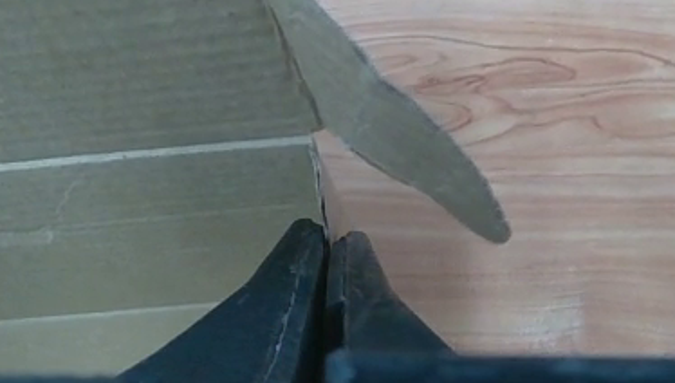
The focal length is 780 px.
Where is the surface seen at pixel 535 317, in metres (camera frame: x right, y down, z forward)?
(0.062, 0.039, 0.241)

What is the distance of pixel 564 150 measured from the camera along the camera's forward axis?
0.25 meters

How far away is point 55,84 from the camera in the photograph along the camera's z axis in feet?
0.38

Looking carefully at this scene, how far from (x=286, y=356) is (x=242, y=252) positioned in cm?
9.4

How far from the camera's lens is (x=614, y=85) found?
254 mm

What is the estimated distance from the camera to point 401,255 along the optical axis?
254 millimetres

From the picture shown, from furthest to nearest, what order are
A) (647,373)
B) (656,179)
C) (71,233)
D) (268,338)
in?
(656,179)
(71,233)
(268,338)
(647,373)

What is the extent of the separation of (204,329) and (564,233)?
0.17m

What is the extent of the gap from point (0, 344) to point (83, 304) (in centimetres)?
3.9

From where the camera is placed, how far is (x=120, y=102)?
119mm

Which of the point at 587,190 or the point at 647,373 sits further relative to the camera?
the point at 587,190

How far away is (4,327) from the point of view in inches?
8.92

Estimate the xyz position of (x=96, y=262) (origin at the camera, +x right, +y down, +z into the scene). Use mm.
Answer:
(-56, 16, 183)

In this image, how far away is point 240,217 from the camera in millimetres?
160

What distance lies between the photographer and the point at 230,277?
0.19 metres

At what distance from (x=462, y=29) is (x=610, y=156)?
67 millimetres

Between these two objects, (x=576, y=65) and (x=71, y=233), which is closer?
(x=71, y=233)

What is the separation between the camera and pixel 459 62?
0.874 feet

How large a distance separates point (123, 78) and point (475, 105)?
0.552ft

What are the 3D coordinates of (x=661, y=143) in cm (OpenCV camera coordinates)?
(10.5, -1.6, 24.6)

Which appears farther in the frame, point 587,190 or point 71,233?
point 587,190

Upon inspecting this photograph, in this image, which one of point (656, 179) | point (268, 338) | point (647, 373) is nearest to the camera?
point (647, 373)

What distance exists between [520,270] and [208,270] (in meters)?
0.10
